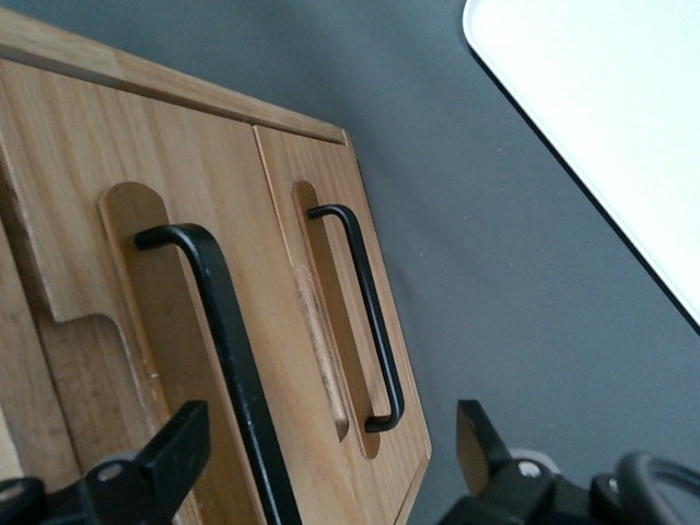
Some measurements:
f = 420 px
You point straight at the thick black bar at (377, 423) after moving 26 mm to the right and 82 mm down.
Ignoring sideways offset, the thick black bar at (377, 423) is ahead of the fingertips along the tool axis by 141 mm.
